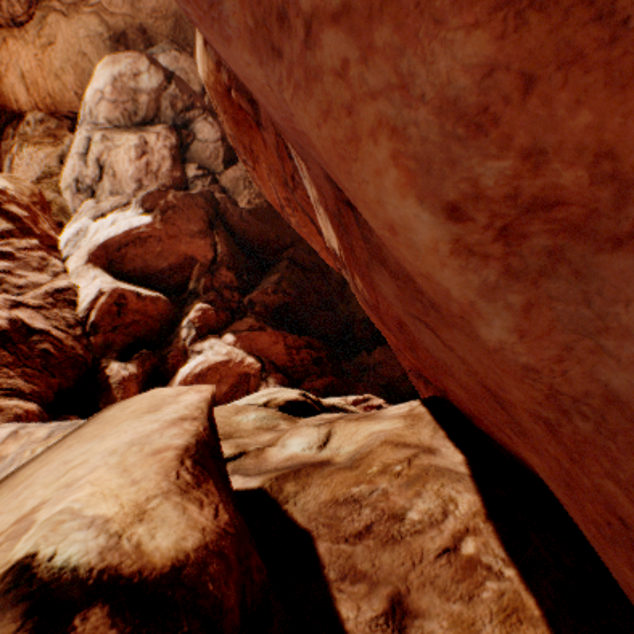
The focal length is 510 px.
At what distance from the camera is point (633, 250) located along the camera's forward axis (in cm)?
284

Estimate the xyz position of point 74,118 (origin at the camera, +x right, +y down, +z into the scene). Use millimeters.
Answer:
(-17400, -14050, 40752)

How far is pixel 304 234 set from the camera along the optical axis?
12696mm

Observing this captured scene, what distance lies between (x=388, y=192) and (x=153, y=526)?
112 inches

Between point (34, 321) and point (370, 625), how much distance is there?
18.6 metres

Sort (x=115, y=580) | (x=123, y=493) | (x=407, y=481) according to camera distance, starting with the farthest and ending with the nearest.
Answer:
(x=407, y=481) > (x=123, y=493) > (x=115, y=580)

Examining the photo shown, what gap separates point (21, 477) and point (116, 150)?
30.3m

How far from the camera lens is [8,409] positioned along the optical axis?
1687 centimetres

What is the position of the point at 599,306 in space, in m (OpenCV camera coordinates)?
(1.77, -0.05, 3.15)

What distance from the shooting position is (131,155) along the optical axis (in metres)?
31.4

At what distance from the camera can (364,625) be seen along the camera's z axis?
5074 millimetres

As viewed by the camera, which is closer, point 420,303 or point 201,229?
point 420,303

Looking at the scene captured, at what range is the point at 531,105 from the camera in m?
2.64

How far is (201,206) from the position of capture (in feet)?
77.0

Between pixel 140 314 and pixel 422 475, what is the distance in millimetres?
17144

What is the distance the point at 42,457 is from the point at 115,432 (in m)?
0.88

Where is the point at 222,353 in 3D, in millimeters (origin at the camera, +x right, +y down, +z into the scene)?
(-3674, 1556, 20689)

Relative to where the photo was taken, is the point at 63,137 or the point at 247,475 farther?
the point at 63,137

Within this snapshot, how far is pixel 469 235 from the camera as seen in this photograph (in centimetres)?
338

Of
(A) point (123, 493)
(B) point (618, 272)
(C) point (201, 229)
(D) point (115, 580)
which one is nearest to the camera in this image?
(B) point (618, 272)

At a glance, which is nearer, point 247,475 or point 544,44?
point 544,44

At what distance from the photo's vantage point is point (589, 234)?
3.02m

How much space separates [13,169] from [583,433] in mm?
43103
